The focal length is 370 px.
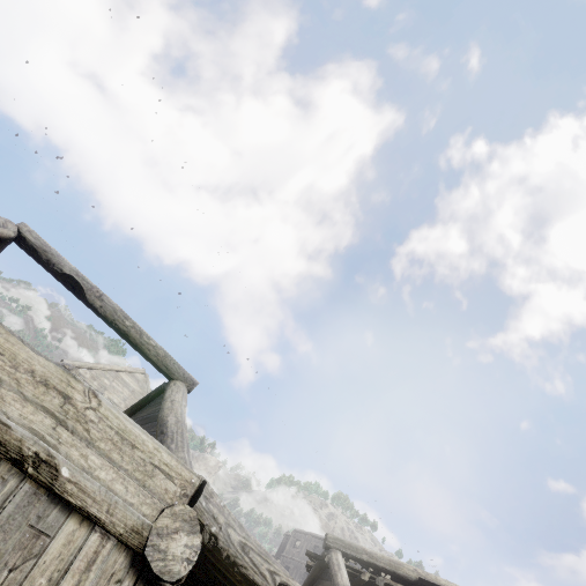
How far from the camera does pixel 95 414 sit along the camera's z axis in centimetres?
368

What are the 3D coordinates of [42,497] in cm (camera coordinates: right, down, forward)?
(-207, 173, 321)

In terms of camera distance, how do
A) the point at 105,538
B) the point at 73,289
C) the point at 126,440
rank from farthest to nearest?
the point at 73,289, the point at 126,440, the point at 105,538

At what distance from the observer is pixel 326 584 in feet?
32.2

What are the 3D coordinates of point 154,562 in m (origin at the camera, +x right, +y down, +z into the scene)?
(-1.23, 2.44, 3.34)

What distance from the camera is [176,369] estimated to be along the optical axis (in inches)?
350

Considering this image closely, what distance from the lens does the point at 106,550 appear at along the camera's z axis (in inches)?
129

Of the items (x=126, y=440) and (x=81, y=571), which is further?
(x=126, y=440)

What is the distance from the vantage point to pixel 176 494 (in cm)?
378

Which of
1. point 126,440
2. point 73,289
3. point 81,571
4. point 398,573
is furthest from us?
point 398,573

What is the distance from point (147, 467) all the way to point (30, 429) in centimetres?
107

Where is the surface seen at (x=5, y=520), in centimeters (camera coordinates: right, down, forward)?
(-222, 178, 300)

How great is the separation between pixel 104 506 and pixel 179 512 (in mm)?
679

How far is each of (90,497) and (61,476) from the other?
30 centimetres

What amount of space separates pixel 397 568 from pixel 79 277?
1151 centimetres

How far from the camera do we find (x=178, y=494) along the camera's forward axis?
3794mm

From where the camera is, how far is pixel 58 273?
8.47m

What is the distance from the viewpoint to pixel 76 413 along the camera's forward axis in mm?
3599

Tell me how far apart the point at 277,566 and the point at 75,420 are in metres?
2.74

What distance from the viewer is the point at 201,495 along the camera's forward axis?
3.84 metres

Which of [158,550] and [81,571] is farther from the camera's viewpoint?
[158,550]

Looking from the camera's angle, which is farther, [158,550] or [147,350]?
[147,350]

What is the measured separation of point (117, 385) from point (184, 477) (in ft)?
78.7
